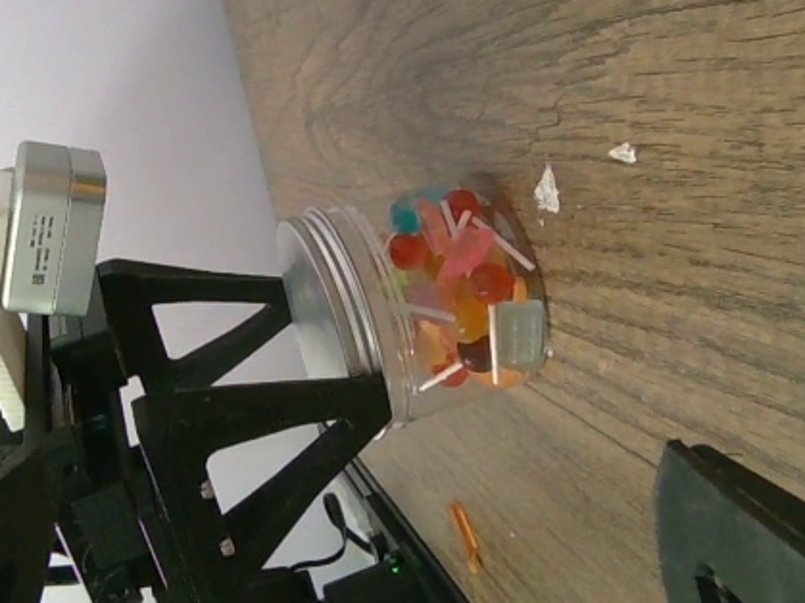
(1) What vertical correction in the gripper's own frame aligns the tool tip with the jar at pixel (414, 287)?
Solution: You'd move 5.3 cm down.
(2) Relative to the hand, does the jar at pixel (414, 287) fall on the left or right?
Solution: The answer is right.
